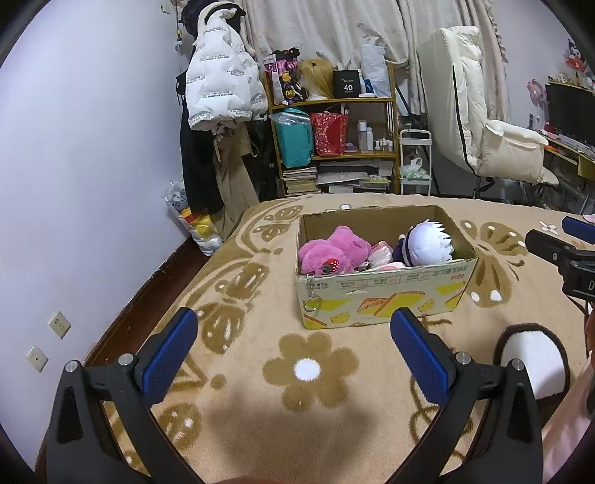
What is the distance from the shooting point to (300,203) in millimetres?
711

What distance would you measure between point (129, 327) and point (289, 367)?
3.420 ft

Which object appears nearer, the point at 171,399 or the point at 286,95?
the point at 171,399

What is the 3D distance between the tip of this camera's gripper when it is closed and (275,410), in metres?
0.178

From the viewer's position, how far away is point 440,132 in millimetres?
886

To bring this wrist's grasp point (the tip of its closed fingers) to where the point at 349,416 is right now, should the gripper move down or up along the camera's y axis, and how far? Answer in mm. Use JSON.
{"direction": "down", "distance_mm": 157}

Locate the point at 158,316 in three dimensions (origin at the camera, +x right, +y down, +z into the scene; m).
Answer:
(-0.704, 0.380, 0.998)

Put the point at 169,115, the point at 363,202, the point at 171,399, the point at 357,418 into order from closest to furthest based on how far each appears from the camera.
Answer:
the point at 357,418, the point at 171,399, the point at 363,202, the point at 169,115

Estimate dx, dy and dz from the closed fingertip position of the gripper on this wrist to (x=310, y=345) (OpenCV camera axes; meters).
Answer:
(0.022, 0.105, 0.160)

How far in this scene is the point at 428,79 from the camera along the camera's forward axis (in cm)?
83.9

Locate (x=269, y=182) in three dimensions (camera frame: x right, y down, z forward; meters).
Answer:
(-0.149, -0.360, 1.345)

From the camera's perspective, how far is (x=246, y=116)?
89.3 centimetres

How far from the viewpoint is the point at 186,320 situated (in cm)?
9.1

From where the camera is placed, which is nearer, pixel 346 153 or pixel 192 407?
pixel 192 407

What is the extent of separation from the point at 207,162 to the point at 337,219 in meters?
0.931

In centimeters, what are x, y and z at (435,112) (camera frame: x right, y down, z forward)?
(73.7, -68.0, 89.1)

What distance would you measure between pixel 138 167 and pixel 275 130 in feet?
2.499

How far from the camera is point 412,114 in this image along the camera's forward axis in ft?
3.646

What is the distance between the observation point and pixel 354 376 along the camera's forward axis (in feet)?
0.784

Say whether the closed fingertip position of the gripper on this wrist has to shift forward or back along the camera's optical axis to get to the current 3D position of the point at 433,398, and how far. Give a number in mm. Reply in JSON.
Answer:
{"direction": "back", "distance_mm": 74}

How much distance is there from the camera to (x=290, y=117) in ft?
3.543

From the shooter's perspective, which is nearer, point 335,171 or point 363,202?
point 363,202

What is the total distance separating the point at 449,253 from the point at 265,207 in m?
0.595

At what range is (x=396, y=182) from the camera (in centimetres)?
121.8

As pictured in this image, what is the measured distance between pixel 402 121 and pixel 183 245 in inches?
59.05

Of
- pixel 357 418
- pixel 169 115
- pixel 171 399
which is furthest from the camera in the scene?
pixel 169 115

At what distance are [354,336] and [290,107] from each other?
1174 millimetres
